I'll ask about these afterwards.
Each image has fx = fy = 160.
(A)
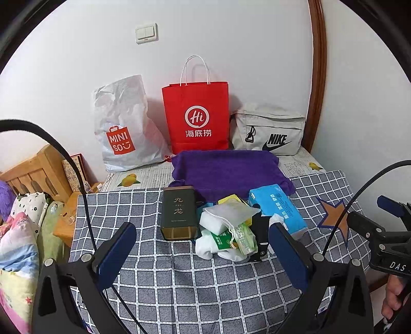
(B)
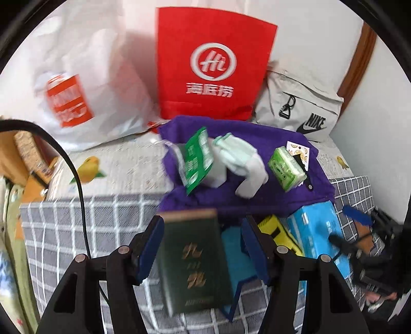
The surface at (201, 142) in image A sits 23.4 inches from the camera.
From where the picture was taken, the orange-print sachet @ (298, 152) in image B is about 13.0 inches away.
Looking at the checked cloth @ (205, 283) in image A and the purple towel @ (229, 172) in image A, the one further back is the purple towel.
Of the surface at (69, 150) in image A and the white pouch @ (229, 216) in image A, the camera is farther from the surface at (69, 150) in image A.
